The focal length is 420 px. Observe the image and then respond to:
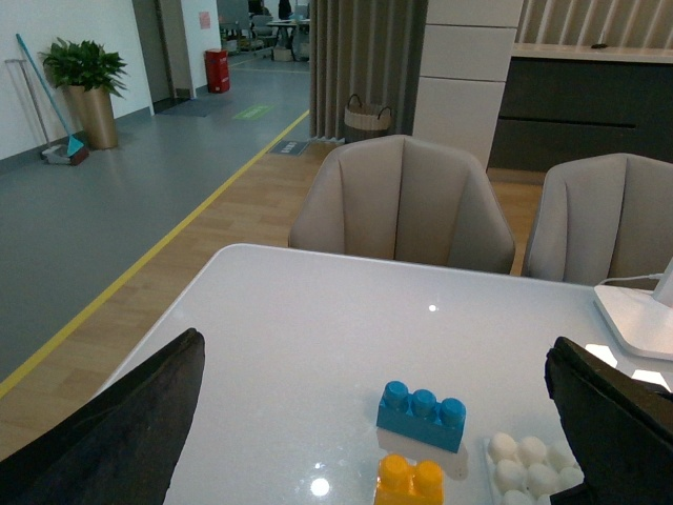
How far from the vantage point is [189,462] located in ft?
1.475

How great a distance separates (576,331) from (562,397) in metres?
0.660

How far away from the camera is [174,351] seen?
8.7 centimetres

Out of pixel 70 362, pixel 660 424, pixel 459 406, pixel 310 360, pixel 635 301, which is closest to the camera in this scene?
pixel 660 424

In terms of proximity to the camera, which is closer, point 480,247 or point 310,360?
point 310,360

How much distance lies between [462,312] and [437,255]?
20.4 centimetres

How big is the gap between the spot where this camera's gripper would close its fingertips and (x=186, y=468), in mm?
431

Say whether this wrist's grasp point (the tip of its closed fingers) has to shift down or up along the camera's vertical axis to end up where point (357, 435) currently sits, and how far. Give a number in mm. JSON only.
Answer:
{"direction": "down", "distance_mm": 182}

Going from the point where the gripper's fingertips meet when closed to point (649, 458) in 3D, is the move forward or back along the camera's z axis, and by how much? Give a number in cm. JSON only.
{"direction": "back", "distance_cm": 3.1}

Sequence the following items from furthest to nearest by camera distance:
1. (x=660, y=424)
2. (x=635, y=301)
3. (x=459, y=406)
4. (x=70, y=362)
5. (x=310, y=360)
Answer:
(x=70, y=362) > (x=635, y=301) > (x=310, y=360) > (x=459, y=406) > (x=660, y=424)

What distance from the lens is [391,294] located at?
74.8 centimetres

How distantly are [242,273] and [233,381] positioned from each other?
0.278 metres

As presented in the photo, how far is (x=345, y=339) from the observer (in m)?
0.630

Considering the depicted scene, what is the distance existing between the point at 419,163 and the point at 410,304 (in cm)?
29.4

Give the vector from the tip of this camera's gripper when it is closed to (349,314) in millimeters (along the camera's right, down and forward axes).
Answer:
(14, 69, 587)

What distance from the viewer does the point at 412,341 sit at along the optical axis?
2.060 feet

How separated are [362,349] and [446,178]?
406 millimetres

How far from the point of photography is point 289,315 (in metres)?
0.681

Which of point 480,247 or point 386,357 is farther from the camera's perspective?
point 480,247

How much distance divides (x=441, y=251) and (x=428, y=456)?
49.2 centimetres

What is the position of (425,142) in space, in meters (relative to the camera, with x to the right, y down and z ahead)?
(0.180, -0.233, 0.841)

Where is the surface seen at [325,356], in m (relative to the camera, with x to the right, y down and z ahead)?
(-0.014, 0.139, 0.597)

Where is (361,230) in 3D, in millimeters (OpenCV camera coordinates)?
(53, -58, 879)

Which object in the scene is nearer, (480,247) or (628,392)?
(628,392)

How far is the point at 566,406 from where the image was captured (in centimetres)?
9.2

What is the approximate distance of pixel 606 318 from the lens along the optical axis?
68.3 cm

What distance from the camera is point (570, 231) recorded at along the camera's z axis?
2.649ft
